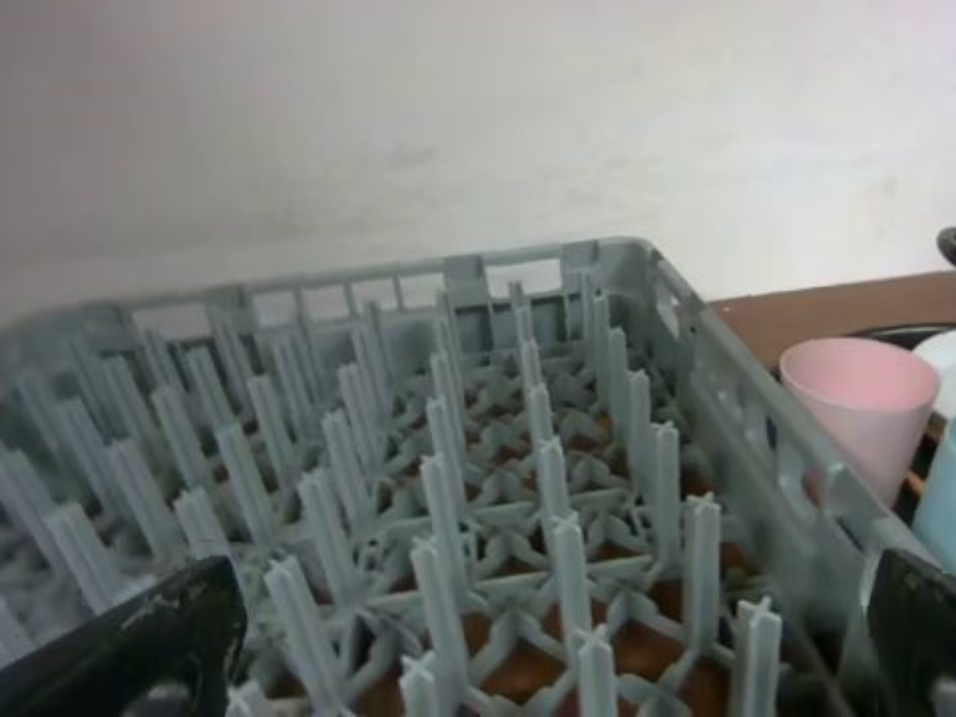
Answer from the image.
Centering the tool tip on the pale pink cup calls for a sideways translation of 17 cm right.
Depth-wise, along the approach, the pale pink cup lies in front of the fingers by 25 cm.
